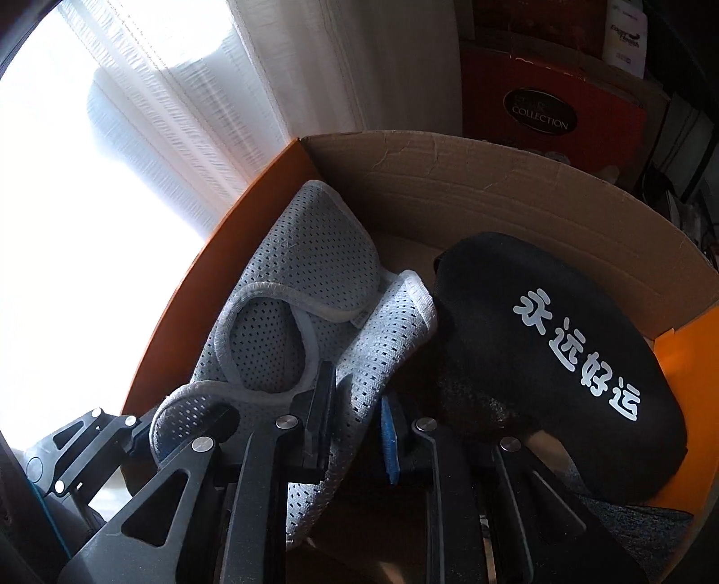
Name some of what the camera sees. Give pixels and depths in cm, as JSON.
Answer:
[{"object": "cardboard box", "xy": [494, 180], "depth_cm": 11.9}]

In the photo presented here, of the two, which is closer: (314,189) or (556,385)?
(556,385)

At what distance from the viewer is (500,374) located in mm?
98

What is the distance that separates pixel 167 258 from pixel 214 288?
160 mm

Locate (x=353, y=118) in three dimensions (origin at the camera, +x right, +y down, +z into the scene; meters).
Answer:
(0.001, -0.129, 0.168)

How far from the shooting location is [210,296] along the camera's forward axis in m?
0.144

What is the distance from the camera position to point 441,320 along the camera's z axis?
0.359ft

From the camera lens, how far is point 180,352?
0.134 m

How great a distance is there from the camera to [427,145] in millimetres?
124

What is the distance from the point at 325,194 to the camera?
0.156 meters

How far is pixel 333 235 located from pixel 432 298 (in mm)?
72

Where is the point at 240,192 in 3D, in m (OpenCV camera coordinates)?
(-0.093, -0.088, 0.204)

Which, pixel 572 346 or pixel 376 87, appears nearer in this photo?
pixel 572 346

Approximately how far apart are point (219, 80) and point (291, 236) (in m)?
0.112

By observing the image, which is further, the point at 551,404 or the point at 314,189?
the point at 314,189

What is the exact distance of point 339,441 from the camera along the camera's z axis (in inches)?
3.87

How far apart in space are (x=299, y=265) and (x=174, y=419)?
4.06 inches

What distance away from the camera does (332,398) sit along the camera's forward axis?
99 mm
